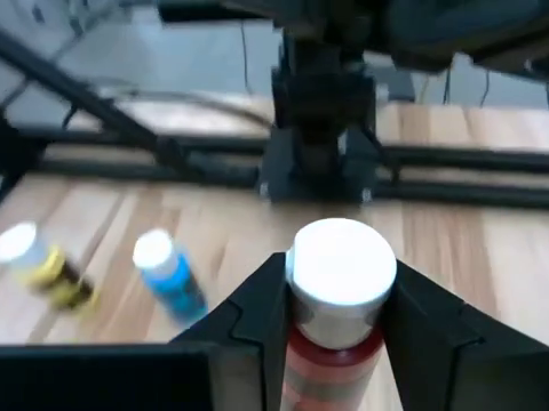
The distance between the lens and the red paint bottle located at column 327, row 341 is 90 mm.
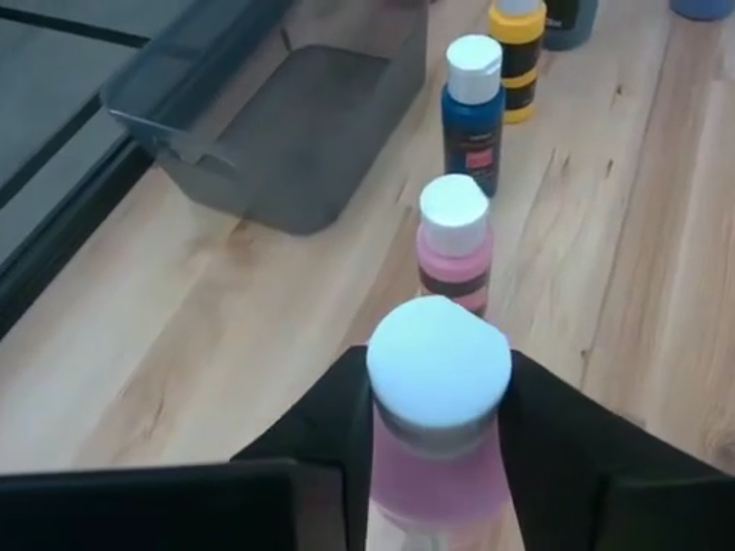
The distance between the lens and point column 495, row 466 is 100 mm.
